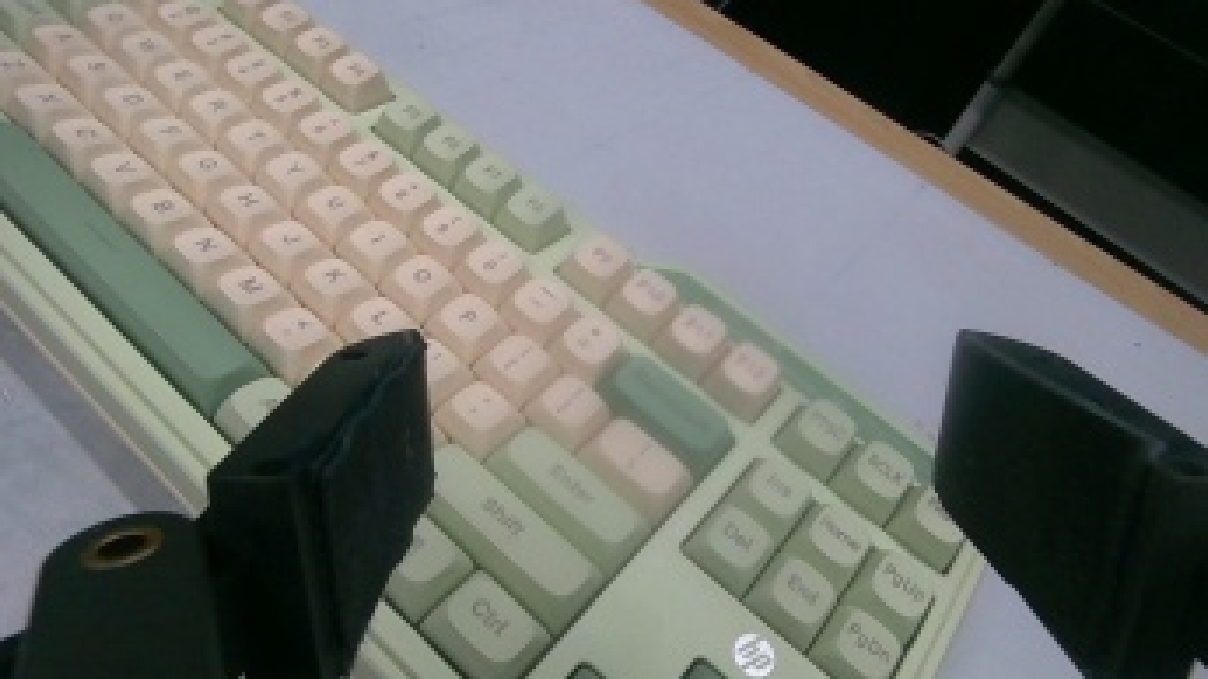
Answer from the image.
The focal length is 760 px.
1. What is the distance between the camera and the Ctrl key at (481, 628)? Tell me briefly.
I'd say 0.157 m.
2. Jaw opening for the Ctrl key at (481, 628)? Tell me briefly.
Probably around 0.022 m.
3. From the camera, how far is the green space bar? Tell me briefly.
It's roughly 0.187 m from the lens.
